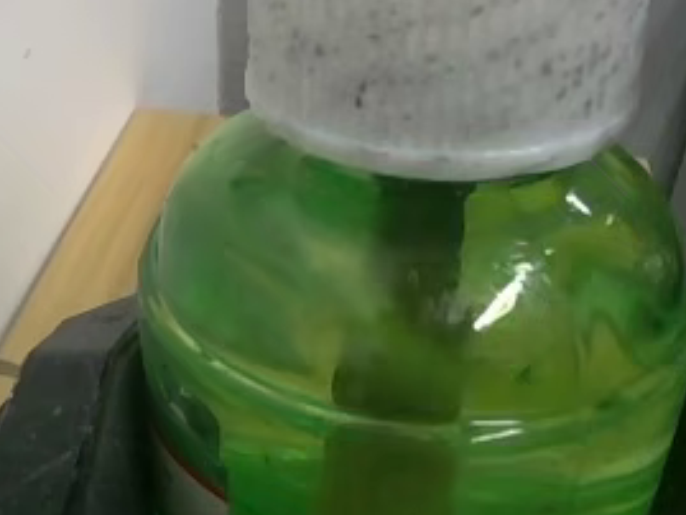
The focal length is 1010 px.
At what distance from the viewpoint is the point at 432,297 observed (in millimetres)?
64

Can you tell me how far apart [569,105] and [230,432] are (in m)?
0.031

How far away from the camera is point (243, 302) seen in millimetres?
68

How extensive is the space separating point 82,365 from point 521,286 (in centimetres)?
3.4

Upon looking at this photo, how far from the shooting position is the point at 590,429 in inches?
2.67

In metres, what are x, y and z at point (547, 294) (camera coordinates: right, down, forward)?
(0.013, 0.002, 0.065)

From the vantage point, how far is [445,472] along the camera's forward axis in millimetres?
67

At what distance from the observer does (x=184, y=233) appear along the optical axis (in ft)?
0.236

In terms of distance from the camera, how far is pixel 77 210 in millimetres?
570

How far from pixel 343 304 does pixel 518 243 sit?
0.012m

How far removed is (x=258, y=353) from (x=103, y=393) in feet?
0.046

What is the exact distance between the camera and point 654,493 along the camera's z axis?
76 mm

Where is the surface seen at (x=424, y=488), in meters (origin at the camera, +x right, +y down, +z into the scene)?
(0.005, 0.015, 0.067)

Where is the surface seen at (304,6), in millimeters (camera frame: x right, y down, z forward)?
(-2, -15, 60)

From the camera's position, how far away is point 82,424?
0.069 metres

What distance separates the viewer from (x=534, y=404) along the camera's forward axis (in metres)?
0.066

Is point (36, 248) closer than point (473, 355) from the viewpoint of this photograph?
No

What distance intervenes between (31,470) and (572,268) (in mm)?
38
